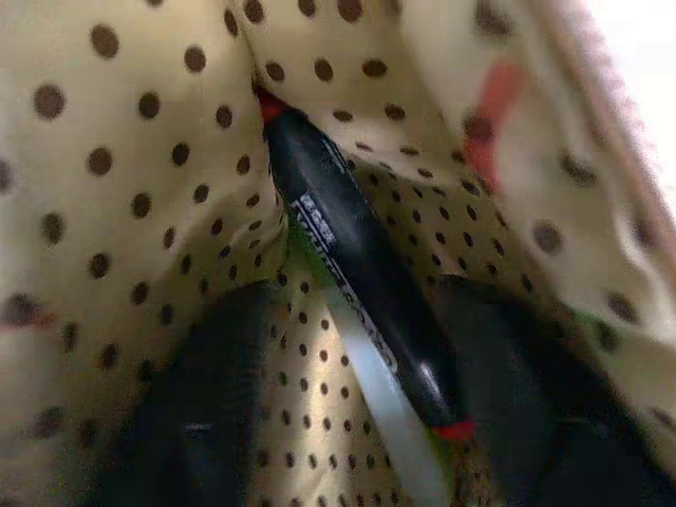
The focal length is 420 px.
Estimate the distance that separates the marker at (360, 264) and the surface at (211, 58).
2.3 inches

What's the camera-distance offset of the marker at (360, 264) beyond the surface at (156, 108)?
1.6 inches

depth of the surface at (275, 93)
4.1 inches

